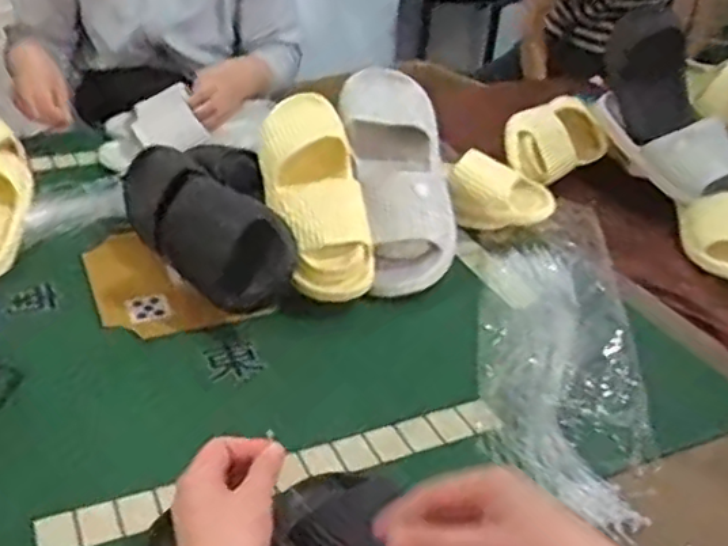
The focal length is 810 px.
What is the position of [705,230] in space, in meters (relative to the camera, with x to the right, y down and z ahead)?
(0.471, -0.059, 1.138)

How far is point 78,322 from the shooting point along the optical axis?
0.849m

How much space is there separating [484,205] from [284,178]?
0.282m

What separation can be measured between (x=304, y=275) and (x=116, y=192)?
1.097 feet

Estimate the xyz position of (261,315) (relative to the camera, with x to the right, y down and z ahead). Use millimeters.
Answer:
(-109, 45, 859)

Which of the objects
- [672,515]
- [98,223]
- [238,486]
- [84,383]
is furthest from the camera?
[98,223]

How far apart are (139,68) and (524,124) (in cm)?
75.7

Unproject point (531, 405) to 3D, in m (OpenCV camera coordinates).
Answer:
(0.153, 0.121, 0.750)

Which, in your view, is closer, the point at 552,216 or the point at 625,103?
the point at 552,216

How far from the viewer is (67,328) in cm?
83.6

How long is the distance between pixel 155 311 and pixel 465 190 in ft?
1.407

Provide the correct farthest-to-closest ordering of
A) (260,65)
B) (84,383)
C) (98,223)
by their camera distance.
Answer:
(260,65) → (98,223) → (84,383)

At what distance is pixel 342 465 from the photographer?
2.297 feet

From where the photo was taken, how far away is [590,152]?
50.44 inches

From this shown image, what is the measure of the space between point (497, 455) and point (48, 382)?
0.434m

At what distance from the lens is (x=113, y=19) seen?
1.443 m

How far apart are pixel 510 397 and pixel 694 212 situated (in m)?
0.548

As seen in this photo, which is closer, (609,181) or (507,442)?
(507,442)

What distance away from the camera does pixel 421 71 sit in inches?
82.38

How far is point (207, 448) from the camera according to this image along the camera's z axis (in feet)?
1.831

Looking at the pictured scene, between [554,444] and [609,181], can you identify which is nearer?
[554,444]

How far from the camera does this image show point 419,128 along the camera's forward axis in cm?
101.6

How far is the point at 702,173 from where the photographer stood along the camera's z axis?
3.818 feet
